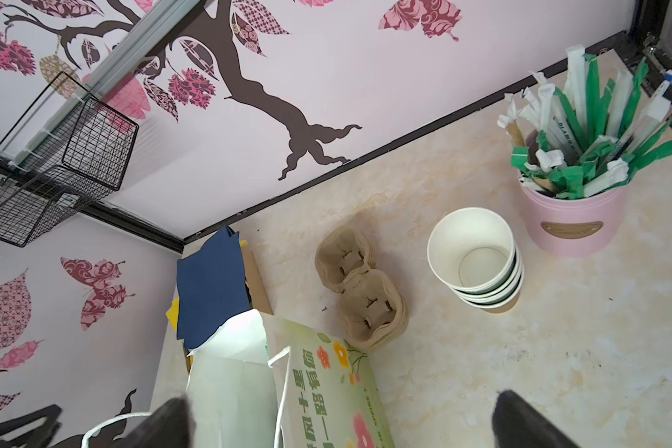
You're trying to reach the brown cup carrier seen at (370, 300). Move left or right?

Right.

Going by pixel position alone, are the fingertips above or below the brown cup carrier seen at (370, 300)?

Below.

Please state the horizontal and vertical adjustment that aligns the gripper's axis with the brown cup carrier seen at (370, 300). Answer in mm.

Right 55 mm, then down 247 mm.

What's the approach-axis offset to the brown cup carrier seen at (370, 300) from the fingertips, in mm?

359 mm.

